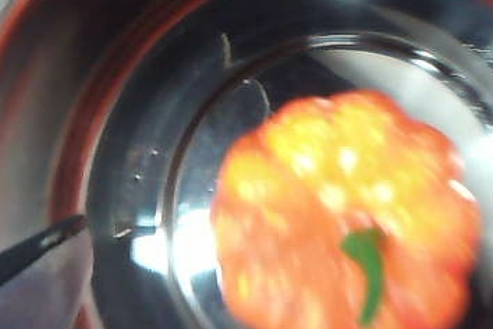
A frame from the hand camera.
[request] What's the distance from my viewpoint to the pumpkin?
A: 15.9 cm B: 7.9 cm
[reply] A
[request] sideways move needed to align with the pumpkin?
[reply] Right by 0.8 cm.
